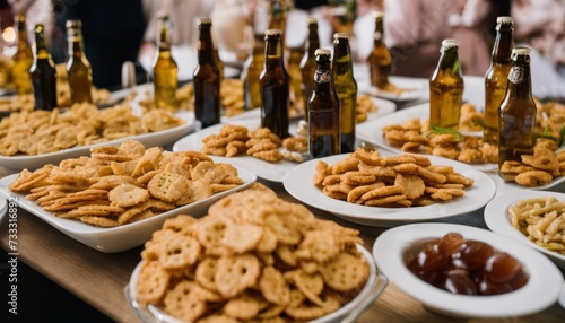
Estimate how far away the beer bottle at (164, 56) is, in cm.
227.3
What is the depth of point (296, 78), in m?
2.42
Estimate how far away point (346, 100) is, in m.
1.73
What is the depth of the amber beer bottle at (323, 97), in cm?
158.2
